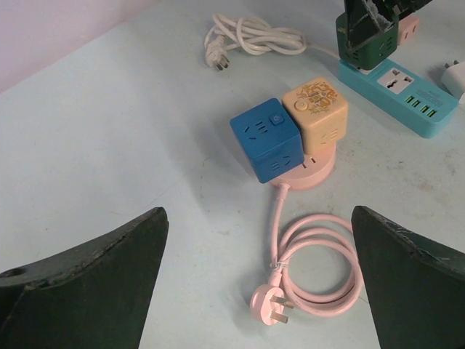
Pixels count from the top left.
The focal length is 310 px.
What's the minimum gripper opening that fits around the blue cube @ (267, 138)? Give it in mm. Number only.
60
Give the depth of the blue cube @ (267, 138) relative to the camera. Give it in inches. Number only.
12.6
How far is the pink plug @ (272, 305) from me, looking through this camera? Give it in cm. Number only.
30.6
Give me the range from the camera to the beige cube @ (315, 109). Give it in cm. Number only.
32.6
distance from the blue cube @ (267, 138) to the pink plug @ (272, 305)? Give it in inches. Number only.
6.5
